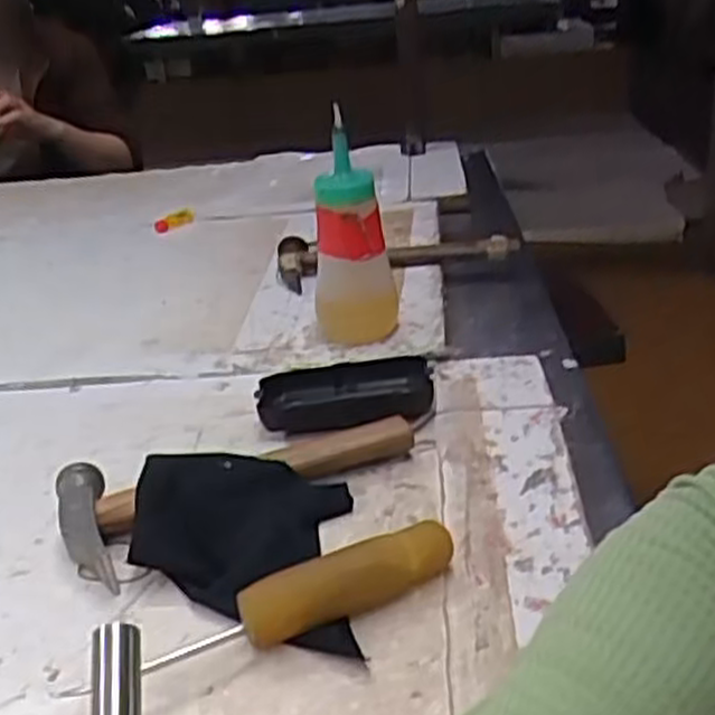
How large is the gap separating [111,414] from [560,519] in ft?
1.040

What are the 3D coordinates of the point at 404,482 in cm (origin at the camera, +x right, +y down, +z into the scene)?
(2.7, 7.1, 48.6)

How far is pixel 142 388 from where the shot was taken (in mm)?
630

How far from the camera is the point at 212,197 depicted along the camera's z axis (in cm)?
109.3

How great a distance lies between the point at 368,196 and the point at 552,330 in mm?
188

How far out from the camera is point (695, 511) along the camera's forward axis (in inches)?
13.14

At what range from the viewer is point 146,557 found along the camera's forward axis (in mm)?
426

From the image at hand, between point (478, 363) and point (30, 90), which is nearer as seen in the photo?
point (478, 363)

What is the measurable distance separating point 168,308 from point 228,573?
408mm

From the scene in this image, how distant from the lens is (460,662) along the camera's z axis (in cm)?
36.2

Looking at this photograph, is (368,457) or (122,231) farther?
(122,231)

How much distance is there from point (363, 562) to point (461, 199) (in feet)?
2.315

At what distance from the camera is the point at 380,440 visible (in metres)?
0.497

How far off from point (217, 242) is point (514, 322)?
403 mm

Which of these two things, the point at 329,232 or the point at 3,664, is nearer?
the point at 3,664

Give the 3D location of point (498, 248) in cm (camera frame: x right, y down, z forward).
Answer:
(13.1, -10.1, 79.5)

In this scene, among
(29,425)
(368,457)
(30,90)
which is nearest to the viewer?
(368,457)

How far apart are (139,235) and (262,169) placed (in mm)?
303

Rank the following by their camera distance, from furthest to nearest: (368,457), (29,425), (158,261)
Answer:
(158,261) > (29,425) > (368,457)

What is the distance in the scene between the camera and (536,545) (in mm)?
428

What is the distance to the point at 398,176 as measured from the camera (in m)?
1.154

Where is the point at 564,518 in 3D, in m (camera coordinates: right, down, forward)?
(0.107, 0.084, 0.445)

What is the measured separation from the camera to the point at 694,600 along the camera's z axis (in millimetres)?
302
